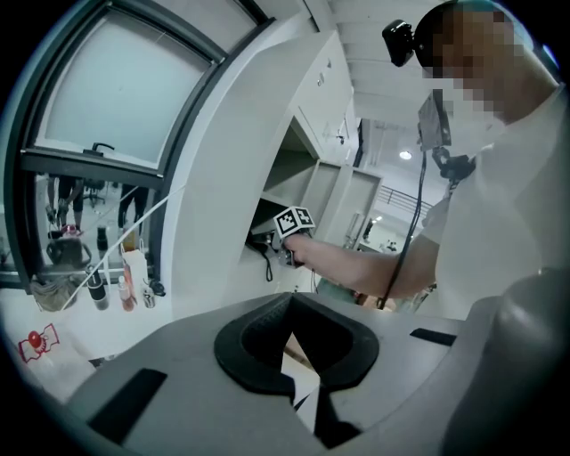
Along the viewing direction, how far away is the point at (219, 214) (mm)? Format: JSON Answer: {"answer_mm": 342}
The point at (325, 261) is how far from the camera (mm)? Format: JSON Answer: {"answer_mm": 305}
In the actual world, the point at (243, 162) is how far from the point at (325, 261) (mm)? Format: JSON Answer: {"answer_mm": 313}
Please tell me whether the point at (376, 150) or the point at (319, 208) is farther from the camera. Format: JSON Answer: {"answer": "point at (376, 150)"}
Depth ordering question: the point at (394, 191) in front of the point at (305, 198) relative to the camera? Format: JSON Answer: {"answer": false}
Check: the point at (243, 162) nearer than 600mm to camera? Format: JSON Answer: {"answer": true}
